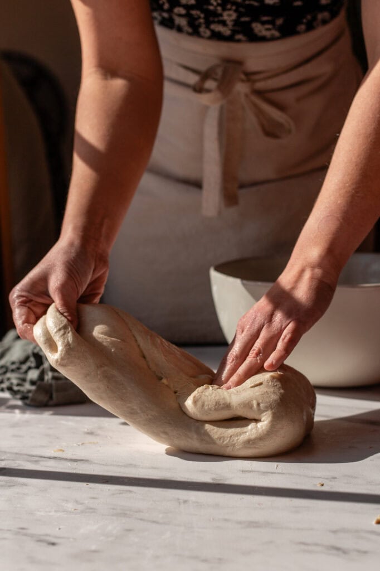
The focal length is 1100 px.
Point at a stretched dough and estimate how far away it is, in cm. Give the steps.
Position in the image: (175, 386)
Edges: (36, 334), (303, 436)
Size in the image = sqrt((303 - 36)**2 + (436 - 334)**2) = 286 px
Actual size ~ 26.2 cm
Distance from the camera = focal length * actual size / size in the image = 1100 * 26.2 / 286 = 100.8 cm
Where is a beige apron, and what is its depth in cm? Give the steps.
Position in the image: (222, 155)
Edges: (142, 319), (341, 16)
Size in the image = sqrt((341 - 142)**2 + (319 - 16)**2) = 363 px
Actual size ~ 45.9 cm
Distance from the camera = focal length * actual size / size in the image = 1100 * 45.9 / 363 = 139.1 cm
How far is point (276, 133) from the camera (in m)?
1.370
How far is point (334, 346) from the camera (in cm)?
113.7
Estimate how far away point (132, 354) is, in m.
1.027
